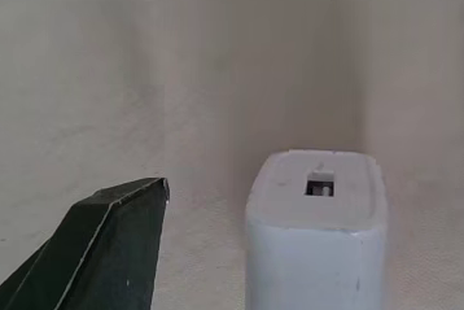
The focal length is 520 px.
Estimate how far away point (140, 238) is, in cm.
8.7
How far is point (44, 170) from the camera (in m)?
0.12
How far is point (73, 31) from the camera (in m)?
0.11
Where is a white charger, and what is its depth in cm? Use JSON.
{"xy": [315, 276], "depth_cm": 7.5}
